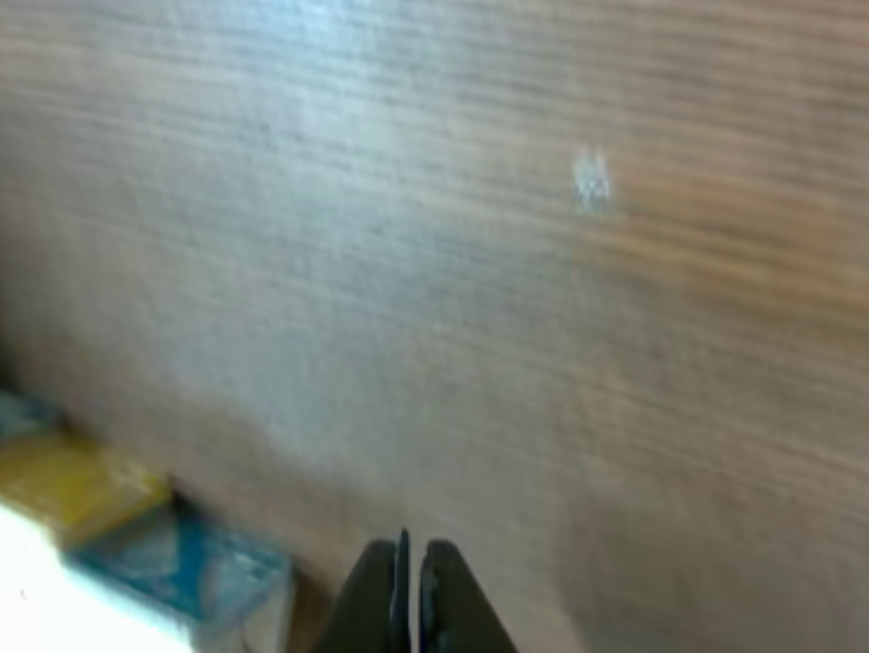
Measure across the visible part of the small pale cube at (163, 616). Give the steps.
True size ≈ 3.7 cm
Edge pixels: (59, 616), (287, 616)
Apparent size = 287 - 59 = 228 px
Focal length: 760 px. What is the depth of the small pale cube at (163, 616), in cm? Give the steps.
Depth = focal length × true size / apparent size = 760 × 3.7 / 228 = 12.3 cm
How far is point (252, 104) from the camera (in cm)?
13.3
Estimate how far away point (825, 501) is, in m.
0.103
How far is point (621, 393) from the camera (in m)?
0.113
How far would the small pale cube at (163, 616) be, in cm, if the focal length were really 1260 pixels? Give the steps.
Depth = focal length × true size / apparent size = 1260 × 3.7 / 228 = 20.4 cm
